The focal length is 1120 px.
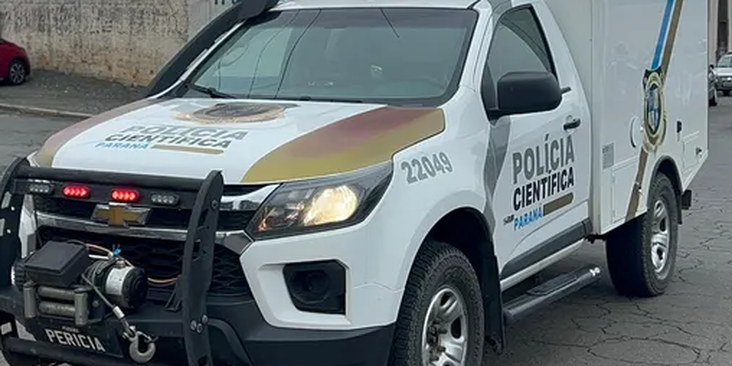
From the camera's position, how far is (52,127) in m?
19.3

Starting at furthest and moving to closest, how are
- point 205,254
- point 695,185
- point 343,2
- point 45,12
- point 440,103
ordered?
point 45,12, point 695,185, point 343,2, point 440,103, point 205,254

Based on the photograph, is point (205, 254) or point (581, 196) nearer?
point (205, 254)

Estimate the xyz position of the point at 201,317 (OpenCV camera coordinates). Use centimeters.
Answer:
(-64, 52, 437)

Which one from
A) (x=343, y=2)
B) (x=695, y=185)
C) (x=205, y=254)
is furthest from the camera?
(x=695, y=185)

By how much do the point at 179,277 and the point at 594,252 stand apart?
567 centimetres

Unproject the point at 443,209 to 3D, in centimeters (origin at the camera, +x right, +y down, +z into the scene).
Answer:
(34, 12, 497)

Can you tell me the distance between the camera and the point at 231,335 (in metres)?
4.44

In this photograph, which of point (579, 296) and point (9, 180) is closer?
point (9, 180)

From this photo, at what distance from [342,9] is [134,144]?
1922 millimetres

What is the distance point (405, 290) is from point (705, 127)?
5.29 metres

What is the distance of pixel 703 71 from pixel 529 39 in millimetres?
3162

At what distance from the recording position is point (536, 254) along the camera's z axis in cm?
612

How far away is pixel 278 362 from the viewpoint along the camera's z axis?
449 cm

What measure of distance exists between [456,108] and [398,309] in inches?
44.3

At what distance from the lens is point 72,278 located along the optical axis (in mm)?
4483

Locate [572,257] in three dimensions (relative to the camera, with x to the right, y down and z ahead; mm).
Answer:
(1696, 606, 9261)

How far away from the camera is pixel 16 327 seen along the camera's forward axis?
493 centimetres

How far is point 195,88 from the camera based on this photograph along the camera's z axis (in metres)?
6.13

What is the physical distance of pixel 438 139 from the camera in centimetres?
510

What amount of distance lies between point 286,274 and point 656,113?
404 centimetres

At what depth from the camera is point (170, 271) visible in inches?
182

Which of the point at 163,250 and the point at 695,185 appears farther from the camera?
the point at 695,185
